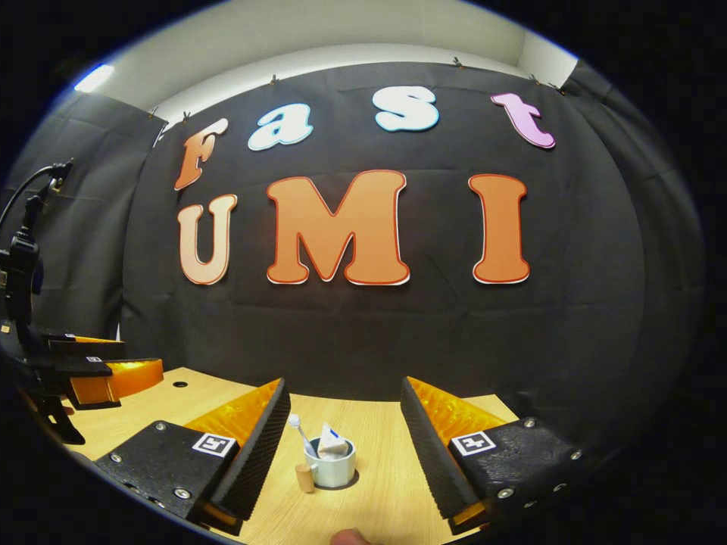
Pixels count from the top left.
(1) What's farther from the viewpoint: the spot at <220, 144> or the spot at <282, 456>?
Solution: The spot at <220, 144>
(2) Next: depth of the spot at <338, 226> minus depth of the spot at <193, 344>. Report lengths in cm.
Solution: -10 centimeters
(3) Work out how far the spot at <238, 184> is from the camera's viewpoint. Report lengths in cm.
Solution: 66 centimeters
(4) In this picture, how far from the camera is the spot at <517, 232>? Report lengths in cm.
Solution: 51 centimeters
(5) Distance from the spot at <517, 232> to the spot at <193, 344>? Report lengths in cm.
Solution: 109 centimeters
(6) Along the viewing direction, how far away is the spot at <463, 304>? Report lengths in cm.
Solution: 55 centimeters
